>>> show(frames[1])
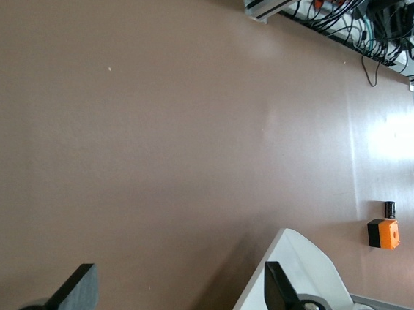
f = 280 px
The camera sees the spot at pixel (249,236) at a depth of 0.53 m.
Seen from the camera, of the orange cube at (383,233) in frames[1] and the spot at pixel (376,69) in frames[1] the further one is the spot at pixel (376,69) in frames[1].
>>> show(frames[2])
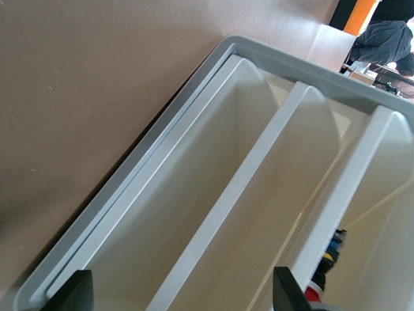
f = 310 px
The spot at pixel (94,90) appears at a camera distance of 0.18 m.
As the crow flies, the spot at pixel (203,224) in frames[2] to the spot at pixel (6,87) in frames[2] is 0.14 m.
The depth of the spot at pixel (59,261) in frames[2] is 0.20 m.
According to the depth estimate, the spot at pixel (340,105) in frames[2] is 0.26 m from the camera.
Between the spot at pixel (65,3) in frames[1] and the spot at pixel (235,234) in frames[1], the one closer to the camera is the spot at pixel (65,3) in frames[1].
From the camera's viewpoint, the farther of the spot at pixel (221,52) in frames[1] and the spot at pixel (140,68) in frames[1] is the spot at pixel (221,52) in frames[1].
